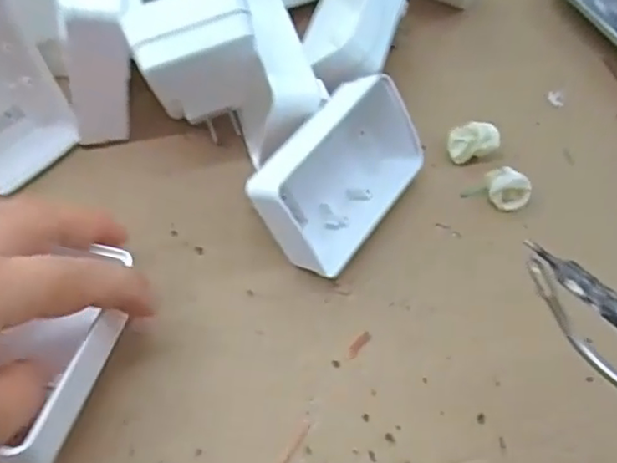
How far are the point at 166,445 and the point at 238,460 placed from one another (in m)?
0.030

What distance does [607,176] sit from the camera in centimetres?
34.1

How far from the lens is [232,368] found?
0.271m

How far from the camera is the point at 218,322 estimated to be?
28.2cm

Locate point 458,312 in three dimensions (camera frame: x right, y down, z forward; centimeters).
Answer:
(7.1, 3.9, 29.5)

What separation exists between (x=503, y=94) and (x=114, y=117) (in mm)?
223

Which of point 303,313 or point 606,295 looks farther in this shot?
point 303,313

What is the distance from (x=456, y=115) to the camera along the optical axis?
359 mm

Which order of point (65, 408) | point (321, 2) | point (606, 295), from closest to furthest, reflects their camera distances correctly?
point (606, 295) → point (65, 408) → point (321, 2)

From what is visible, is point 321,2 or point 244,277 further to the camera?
point 321,2

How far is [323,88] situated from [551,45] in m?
0.172

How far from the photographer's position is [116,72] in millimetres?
290

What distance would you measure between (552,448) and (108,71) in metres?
0.258

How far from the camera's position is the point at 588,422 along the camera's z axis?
0.265m

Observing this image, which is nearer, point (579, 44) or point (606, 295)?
point (606, 295)

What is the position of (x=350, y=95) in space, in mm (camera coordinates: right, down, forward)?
(20, -64, 291)

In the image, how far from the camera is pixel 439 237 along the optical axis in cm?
31.3

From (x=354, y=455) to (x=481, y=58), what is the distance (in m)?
0.254

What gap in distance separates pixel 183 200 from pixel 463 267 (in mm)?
145

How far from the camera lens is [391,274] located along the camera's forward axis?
29.9 cm

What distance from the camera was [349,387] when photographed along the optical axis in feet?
0.888

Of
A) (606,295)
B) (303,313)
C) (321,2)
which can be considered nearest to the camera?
(606,295)

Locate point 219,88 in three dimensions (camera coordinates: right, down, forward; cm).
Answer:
(-4.5, -7.3, 31.6)
